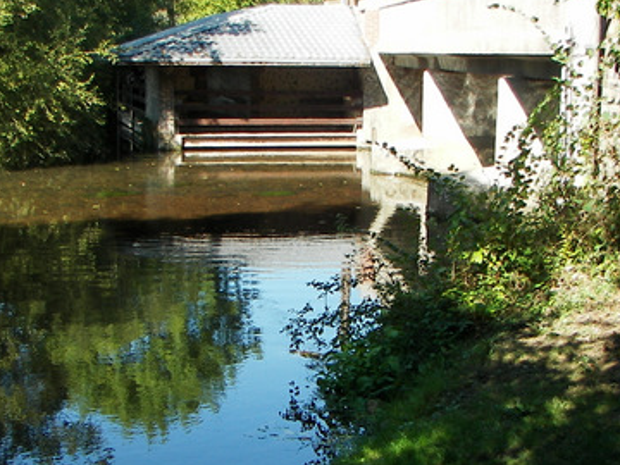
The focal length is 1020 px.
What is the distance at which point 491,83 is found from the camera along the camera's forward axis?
23926mm

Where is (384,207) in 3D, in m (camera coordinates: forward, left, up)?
(18.53, -1.35, 0.45)

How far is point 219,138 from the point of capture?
28.0 m

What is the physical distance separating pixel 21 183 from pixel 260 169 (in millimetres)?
5800

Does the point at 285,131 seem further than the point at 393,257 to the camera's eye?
Yes

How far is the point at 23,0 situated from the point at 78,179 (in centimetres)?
414

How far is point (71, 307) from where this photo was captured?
1113 centimetres

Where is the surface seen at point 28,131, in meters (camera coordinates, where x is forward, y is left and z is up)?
(22.91, 6.35, 2.27)

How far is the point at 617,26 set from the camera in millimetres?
9264

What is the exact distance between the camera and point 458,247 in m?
8.94

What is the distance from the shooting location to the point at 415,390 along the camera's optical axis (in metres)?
7.26

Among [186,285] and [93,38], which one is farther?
[93,38]

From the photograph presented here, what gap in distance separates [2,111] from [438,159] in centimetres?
990

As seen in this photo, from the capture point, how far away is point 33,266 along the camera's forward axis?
13.3 m

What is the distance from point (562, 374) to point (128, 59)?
21322 mm

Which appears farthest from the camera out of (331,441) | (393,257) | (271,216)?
(271,216)

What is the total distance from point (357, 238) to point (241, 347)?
5.79m

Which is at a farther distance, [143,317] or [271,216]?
[271,216]

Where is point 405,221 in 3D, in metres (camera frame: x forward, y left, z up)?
(16.70, -1.56, 0.18)

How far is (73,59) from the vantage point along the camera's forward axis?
77.2 ft

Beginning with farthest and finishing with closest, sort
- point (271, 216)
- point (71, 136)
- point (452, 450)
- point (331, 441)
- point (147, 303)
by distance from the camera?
point (71, 136)
point (271, 216)
point (147, 303)
point (331, 441)
point (452, 450)

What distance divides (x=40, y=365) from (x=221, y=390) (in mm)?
1715

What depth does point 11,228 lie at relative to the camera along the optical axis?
16.2 m
